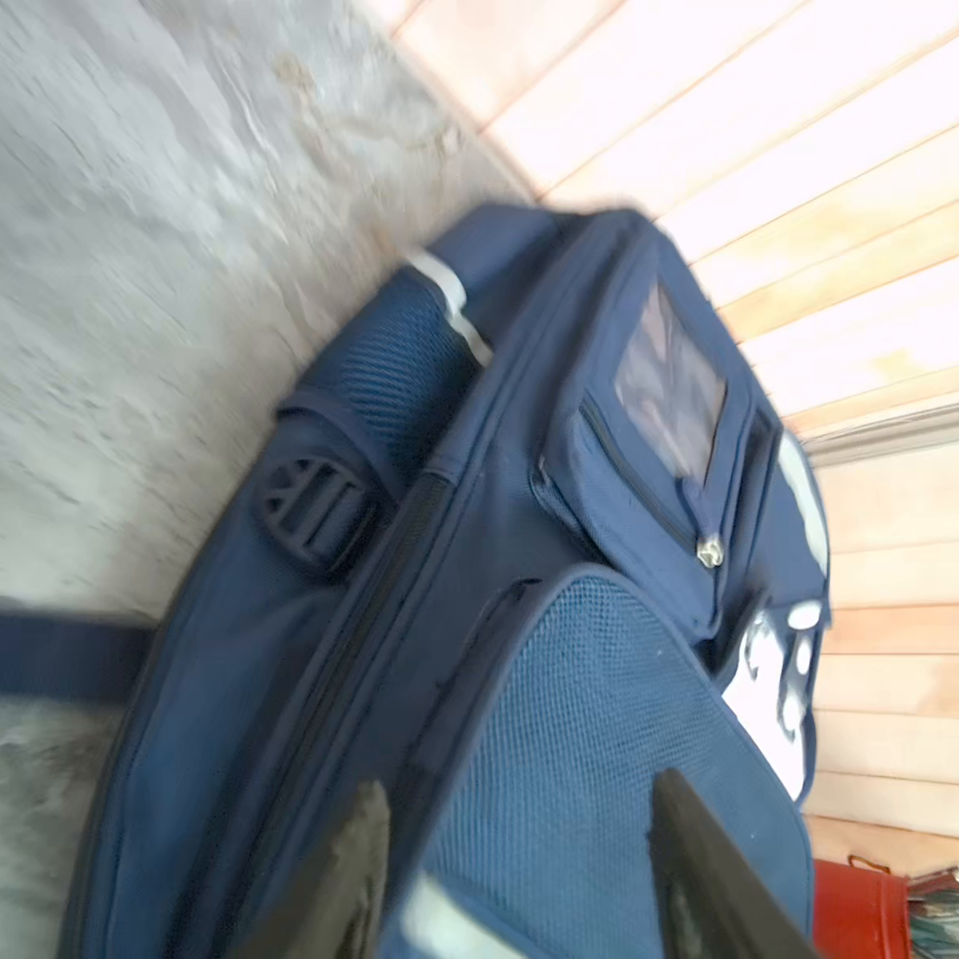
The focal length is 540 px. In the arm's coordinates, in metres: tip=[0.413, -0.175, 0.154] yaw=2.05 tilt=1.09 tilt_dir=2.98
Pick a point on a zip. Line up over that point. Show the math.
Zip: pixel (589, 407)
Going straight down, the gripper lands at: (261, 763)
Gap right in the image ≈ 0.090 m
Gap up in the image ≈ 0.120 m
Image right, in the arm's axes = (cos(yaw), sin(yaw)) = (cos(2.05), sin(2.05)) = (-0.461, 0.887)
Image up, in the arm's axes = (-sin(yaw), cos(yaw)) = (-0.887, -0.461)
Move = gap right · image right + gap up · image up = 0.090 · (-0.461, 0.887) + 0.120 · (-0.887, -0.461) = (-0.148, 0.025) m
New position = tip + move = (0.413, -0.175) + (-0.148, 0.025) = (0.265, -0.150) m
Distance to move = √((-0.148)² + 0.025²) = 0.150 m
Lined up already (within 0.02 m)? 0.150 ≥ 0.02, so no
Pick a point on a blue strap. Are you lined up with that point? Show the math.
Blue strap: pixel (29, 650)
Going straight down, the gripper lands at: (261, 763)
Gap right in the image ≈ -0.050 m
Gap up in the image ≈ 0.028 m
Image right, in the arm's axes = (cos(yaw), sin(yaw)) = (cos(2.05), sin(2.05)) = (-0.461, 0.887)
Image up, in the arm's axes = (-sin(yaw), cos(yaw)) = (-0.887, -0.461)
Move = gap right · image right + gap up · image up = -0.050 · (-0.461, 0.887) + 0.028 · (-0.887, -0.461) = (-0.002, -0.057) m
New position = tip + move = (0.413, -0.175) + (-0.002, -0.057) = (0.411, -0.232) m
Distance to move = √((-0.002)² + (-0.057)²) = 0.057 m
Lined up (within 0.02 m)? 0.057 ≥ 0.02, so no
